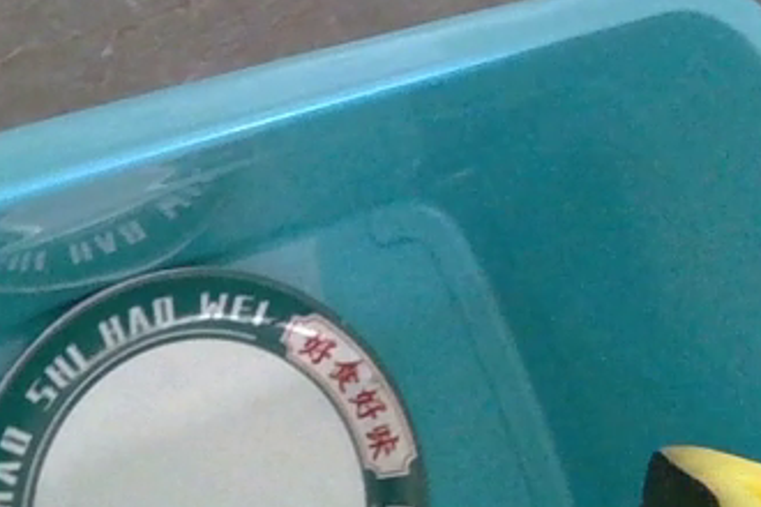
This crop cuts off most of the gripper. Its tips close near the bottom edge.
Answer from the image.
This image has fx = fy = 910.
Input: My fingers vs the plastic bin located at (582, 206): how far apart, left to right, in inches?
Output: Right by 4.3 in.
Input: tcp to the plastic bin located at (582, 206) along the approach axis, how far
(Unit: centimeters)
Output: 24.2 cm.
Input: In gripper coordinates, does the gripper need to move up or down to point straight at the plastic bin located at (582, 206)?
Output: Down.
